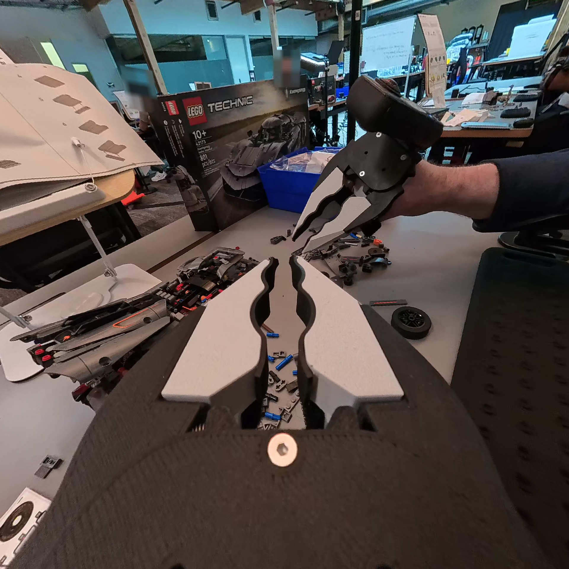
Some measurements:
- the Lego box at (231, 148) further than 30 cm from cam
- Yes
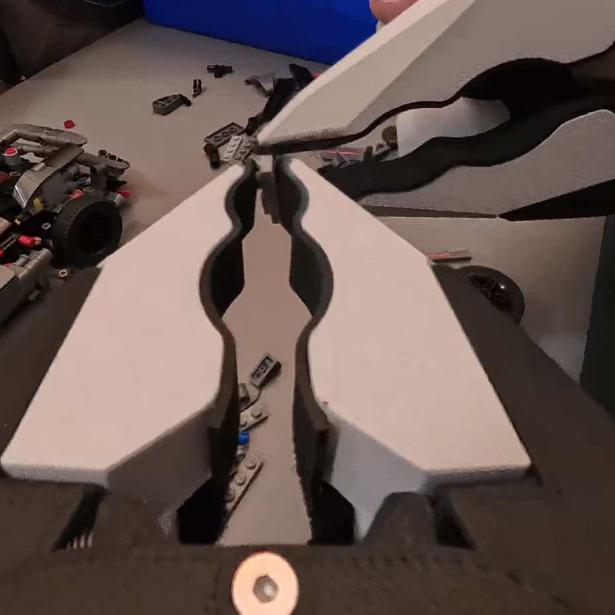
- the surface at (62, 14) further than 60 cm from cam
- No
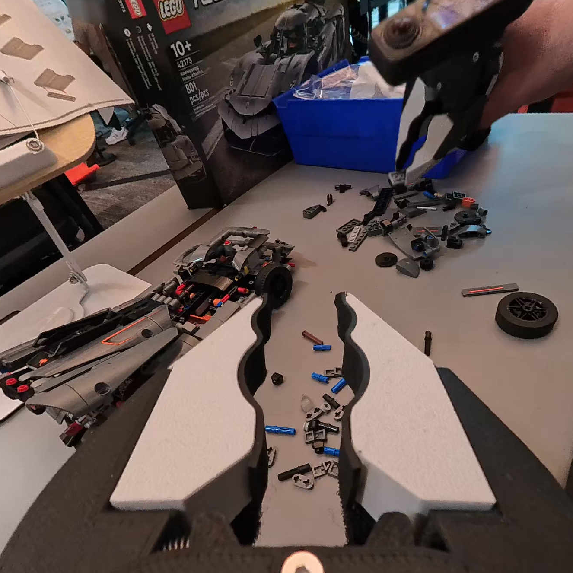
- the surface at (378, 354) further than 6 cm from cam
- Yes
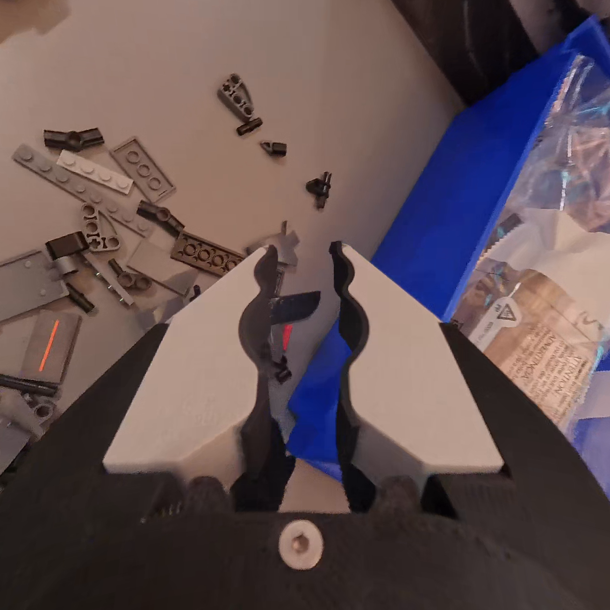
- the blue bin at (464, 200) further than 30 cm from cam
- No
